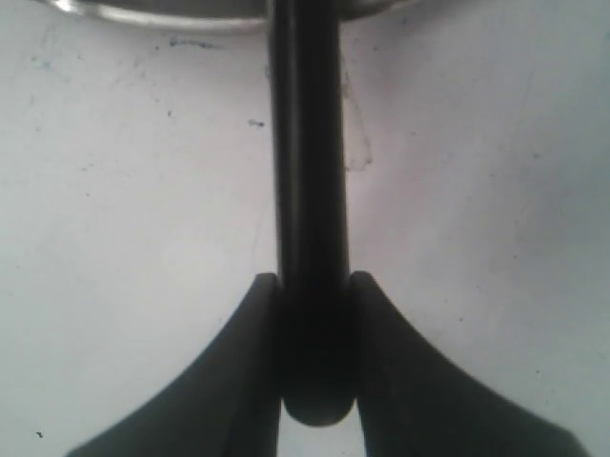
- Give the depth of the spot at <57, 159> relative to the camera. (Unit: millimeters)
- About 142 mm.
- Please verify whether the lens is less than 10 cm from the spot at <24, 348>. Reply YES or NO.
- NO.
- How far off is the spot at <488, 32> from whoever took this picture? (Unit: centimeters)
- About 11.3 cm.
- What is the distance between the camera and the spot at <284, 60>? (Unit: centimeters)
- About 10.7 cm.
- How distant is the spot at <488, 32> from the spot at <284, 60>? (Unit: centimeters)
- About 5.0 cm.
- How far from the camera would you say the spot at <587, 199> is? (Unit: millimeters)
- About 126 mm.
